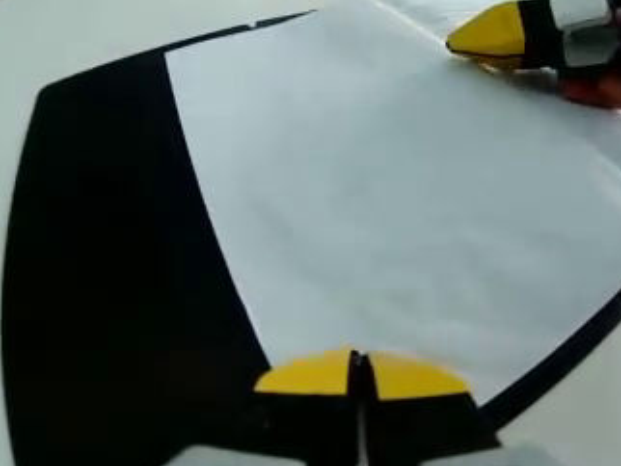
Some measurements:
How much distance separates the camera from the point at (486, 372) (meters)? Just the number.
0.120
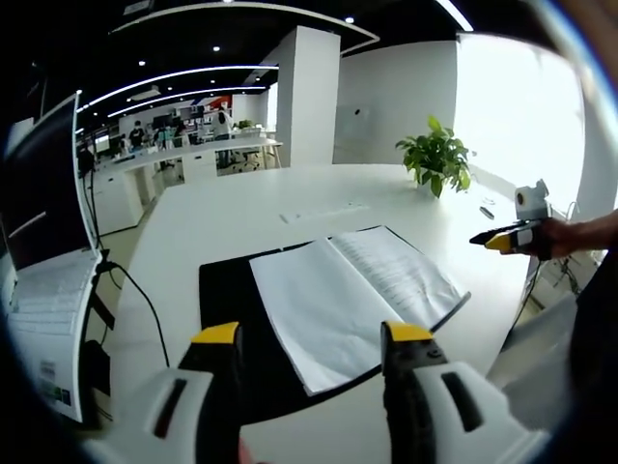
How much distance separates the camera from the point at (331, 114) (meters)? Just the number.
2.714
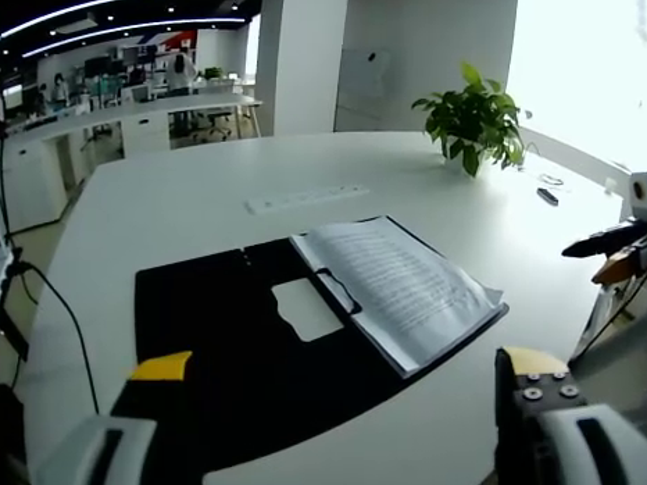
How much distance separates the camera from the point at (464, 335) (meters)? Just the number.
0.332
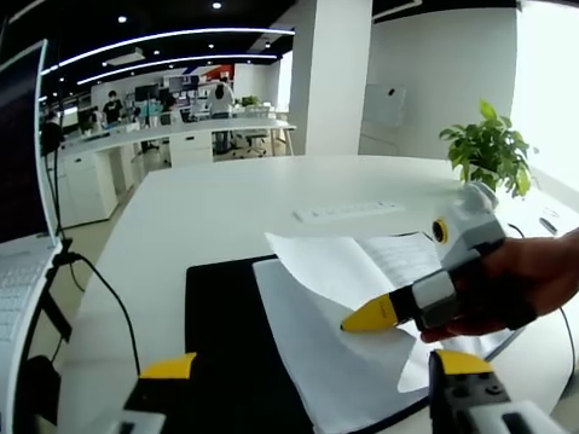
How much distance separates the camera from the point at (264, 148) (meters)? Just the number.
4.260
